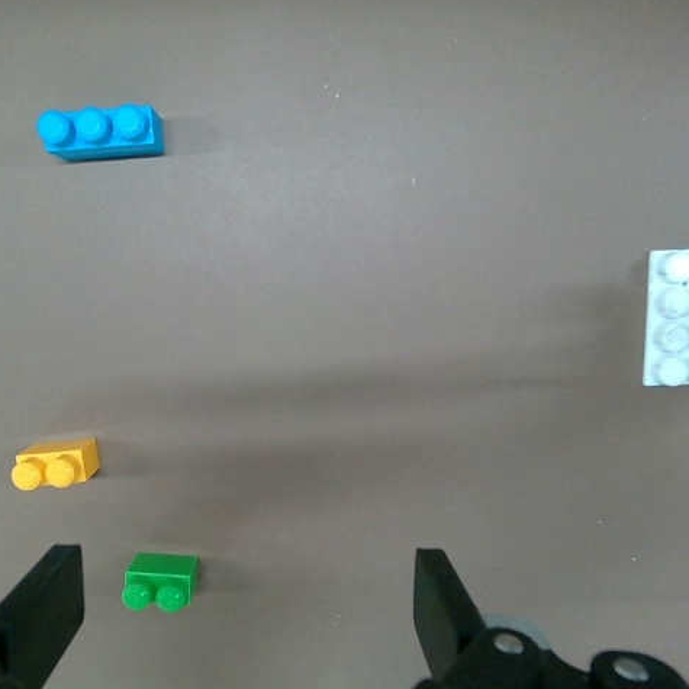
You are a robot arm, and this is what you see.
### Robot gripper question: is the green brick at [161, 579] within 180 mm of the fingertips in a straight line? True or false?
False.

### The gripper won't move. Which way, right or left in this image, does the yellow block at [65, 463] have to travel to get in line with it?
Right.

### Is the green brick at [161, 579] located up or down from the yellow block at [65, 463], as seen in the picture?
Down.

